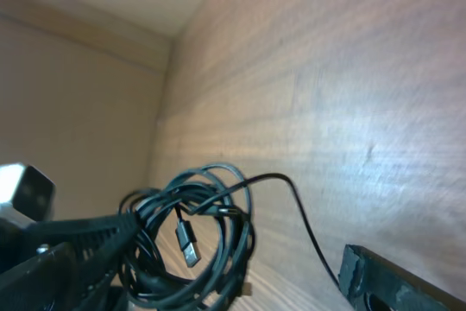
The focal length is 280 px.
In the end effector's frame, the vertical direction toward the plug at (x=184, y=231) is down.
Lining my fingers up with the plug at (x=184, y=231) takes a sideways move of 2.0 centimetres left.
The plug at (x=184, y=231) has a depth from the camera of 18.9 centimetres.
